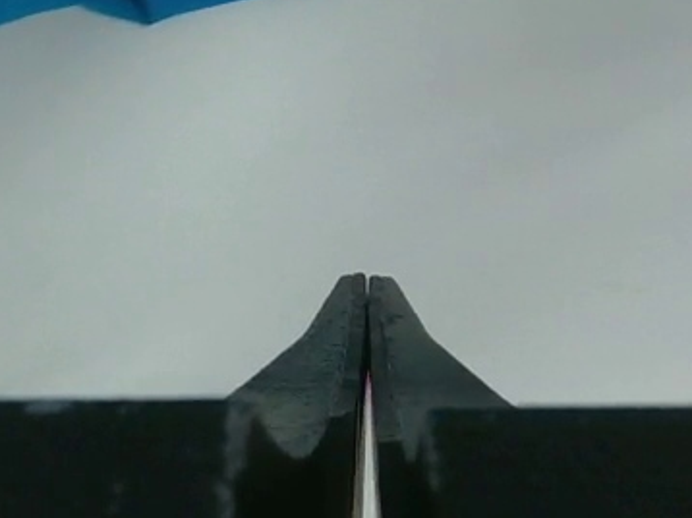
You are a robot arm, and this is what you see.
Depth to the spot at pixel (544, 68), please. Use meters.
0.270 meters.
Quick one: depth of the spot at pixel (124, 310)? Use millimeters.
308 millimeters.
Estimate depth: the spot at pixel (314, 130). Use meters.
0.273 meters.
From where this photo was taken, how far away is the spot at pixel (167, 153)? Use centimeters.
27.0 centimeters.
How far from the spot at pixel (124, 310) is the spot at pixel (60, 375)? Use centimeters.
4.4 centimeters.
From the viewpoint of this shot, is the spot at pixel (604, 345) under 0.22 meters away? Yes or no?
No.
